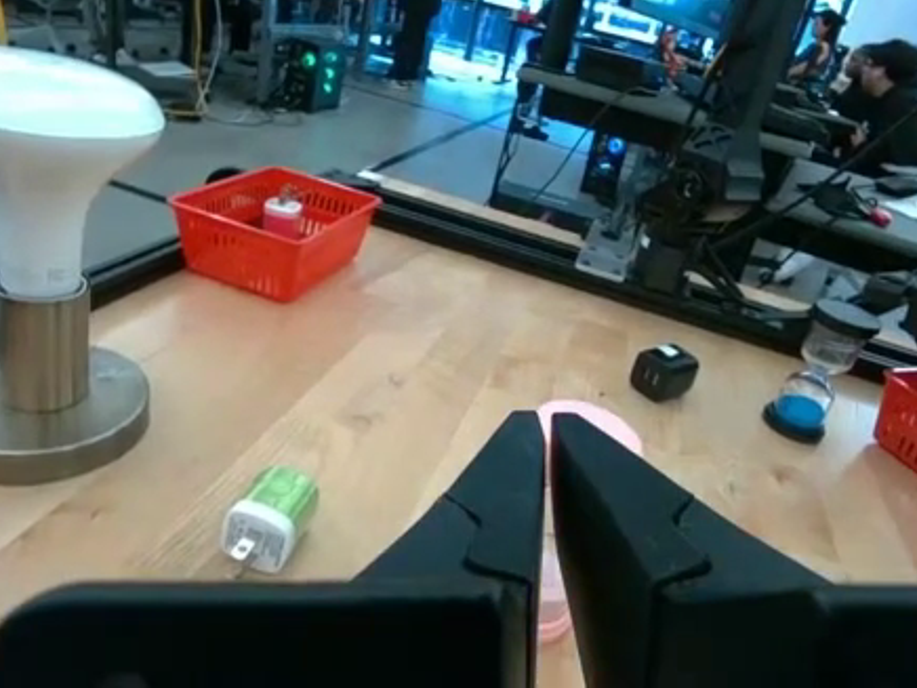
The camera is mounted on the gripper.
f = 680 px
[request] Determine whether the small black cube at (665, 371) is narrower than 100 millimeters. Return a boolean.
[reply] true
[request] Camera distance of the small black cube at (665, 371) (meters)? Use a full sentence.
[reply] The depth of the small black cube at (665, 371) is 0.499 meters.
